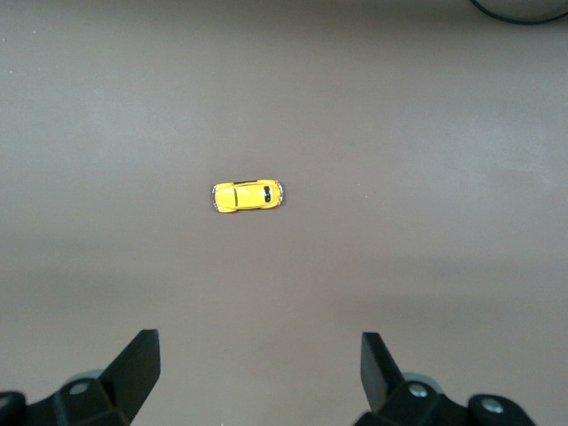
How far ahead, along the approach direction, is the yellow beetle car from the gripper fingers (millimetres)?
Approx. 381 mm
From the camera's perspective on the wrist, up or down to point at the yellow beetle car?
Up
how far left-right is the yellow beetle car relative to the hand
(in millimetres)
42 mm to the left
